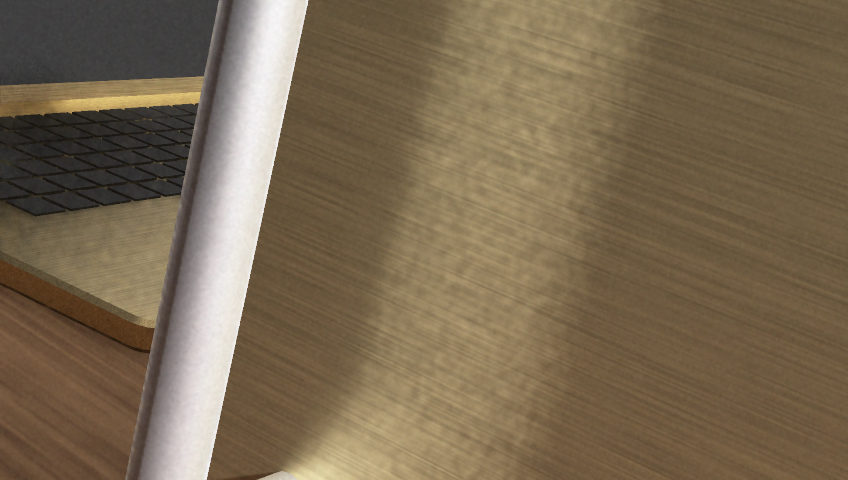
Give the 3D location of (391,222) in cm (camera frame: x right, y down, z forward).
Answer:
(-0.5, -0.3, 21.6)

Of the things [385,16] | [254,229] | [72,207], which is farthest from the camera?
[72,207]

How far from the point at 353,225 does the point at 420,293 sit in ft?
0.050

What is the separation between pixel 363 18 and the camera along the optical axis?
0.215 meters

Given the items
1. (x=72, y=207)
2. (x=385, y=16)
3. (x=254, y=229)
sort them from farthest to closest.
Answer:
(x=72, y=207)
(x=385, y=16)
(x=254, y=229)

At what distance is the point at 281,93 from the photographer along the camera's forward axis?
0.187 m

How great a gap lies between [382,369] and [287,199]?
3.0cm

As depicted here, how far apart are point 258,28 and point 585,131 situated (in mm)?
46

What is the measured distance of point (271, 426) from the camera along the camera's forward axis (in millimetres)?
233

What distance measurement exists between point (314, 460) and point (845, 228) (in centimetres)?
9.2

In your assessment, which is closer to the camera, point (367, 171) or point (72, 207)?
point (367, 171)

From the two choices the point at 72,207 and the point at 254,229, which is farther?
the point at 72,207

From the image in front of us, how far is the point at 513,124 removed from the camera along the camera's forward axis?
0.666ft

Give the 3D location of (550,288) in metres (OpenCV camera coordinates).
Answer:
(0.017, 0.007, 0.203)

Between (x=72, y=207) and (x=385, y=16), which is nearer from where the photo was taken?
(x=385, y=16)

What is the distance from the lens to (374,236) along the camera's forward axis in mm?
218

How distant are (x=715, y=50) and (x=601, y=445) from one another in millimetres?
55

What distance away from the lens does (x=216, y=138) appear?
186 mm

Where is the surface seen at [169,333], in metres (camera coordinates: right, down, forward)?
(-0.034, 0.012, 0.194)

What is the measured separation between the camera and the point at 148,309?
50.1cm

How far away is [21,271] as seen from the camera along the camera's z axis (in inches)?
20.25

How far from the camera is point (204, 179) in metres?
0.188

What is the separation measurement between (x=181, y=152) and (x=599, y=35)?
0.528 metres
